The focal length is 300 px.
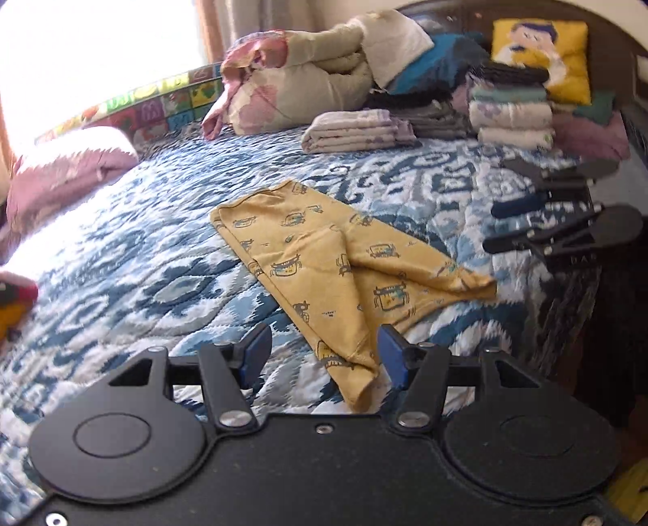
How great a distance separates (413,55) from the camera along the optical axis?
0.891m

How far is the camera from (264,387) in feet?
0.637

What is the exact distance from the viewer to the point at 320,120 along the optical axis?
715 mm

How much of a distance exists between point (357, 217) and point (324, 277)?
0.122 metres

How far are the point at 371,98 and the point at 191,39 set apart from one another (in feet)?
5.194

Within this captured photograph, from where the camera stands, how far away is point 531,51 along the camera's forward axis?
611 mm

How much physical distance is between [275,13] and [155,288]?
6.524ft

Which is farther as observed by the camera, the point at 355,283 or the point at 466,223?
the point at 466,223

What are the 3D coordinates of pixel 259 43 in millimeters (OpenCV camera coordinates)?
(-212, -703, 772)

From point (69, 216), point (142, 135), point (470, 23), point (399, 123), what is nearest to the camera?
point (399, 123)

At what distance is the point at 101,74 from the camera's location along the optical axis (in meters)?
1.147

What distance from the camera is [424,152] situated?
57.1 cm

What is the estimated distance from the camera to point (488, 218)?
1.077 feet

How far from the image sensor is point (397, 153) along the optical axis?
585 mm

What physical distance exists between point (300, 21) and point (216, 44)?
621mm

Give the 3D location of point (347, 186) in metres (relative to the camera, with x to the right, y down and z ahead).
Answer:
(0.034, -0.116, 0.459)

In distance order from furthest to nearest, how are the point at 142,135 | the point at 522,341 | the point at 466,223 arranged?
the point at 142,135
the point at 466,223
the point at 522,341

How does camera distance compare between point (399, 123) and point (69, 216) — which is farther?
point (69, 216)

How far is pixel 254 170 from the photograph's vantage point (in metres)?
0.597

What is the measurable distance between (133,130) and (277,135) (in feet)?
3.655

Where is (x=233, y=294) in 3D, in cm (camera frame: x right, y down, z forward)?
(-8.9, 3.3, 28.0)

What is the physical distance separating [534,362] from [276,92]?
41.33 inches
